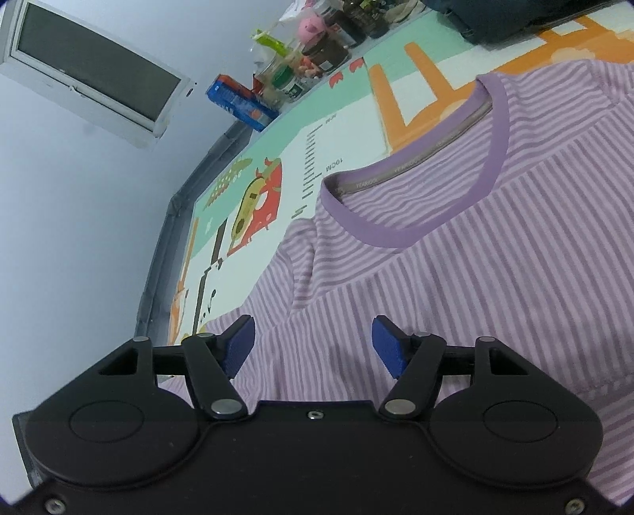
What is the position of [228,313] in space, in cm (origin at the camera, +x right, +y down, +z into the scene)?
(-10.1, 7.0, 32.8)

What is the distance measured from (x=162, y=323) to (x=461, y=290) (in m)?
1.625

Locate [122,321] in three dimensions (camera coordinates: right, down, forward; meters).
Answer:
(-1.000, 0.354, 1.264)

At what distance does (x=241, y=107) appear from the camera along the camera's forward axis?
21.40 inches

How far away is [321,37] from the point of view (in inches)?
17.55

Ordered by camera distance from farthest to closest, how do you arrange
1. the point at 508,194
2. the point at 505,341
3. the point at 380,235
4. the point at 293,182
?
1. the point at 293,182
2. the point at 380,235
3. the point at 508,194
4. the point at 505,341

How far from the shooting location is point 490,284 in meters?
0.150

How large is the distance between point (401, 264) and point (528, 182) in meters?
0.106

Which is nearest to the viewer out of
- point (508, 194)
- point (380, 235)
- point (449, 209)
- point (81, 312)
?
point (508, 194)

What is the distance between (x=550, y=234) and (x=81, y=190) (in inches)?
72.39

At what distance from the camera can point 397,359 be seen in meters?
0.097

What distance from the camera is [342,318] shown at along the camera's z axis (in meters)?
0.221

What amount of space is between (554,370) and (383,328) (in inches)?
3.86

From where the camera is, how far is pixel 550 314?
116 mm

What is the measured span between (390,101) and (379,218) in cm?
18.0

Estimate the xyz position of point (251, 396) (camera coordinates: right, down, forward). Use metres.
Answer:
(-0.062, 0.138, 0.256)

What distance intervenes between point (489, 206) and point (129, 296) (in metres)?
1.636

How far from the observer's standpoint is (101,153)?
1308 mm

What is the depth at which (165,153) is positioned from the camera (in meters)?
1.518

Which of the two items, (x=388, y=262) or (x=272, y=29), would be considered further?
(x=272, y=29)

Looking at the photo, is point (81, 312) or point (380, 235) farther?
point (81, 312)

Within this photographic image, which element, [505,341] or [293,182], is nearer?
[505,341]

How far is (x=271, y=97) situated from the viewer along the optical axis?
556mm
